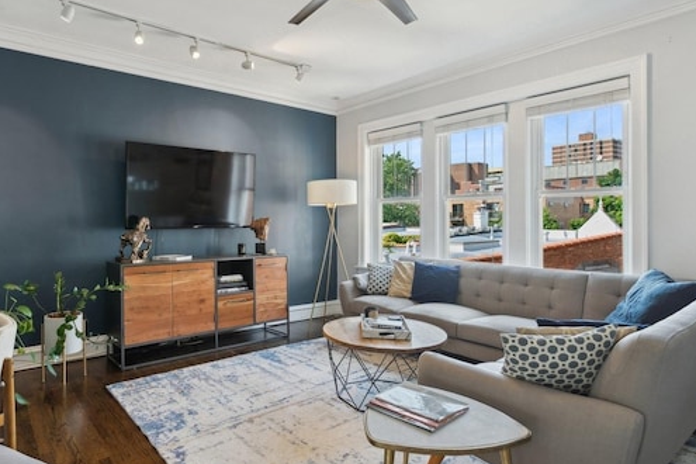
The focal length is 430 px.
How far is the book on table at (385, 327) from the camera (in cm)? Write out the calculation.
Edge pixels: (360, 327), (409, 329)
Physical span ≈ 31.0 cm
Apparent span = √((409 − 360)² + (329 − 327)²) = 49 px
Depth = focal length × physical span / apparent span = 430 × 31.0 / 49 = 272.0 cm
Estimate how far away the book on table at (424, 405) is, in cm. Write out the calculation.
Edge pixels: (367, 403), (468, 409)
Physical span ≈ 38.6 cm
Apparent span = √((468 − 367)² + (409 − 403)²) = 101 px
Depth = focal length × physical span / apparent span = 430 × 38.6 / 101 = 164.3 cm
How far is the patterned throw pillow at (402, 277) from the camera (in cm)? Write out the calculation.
Edge pixels: (404, 260), (399, 298)
Physical span ≈ 37.2 cm
Apparent span = √((404 − 399)² + (298 − 260)²) = 38 px
Depth = focal length × physical span / apparent span = 430 × 37.2 / 38 = 420.9 cm
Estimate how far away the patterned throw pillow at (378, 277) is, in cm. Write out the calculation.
Edge pixels: (379, 263), (379, 294)
Physical span ≈ 31.4 cm
Apparent span = 294 − 263 = 31 px
Depth = focal length × physical span / apparent span = 430 × 31.4 / 31 = 435.5 cm
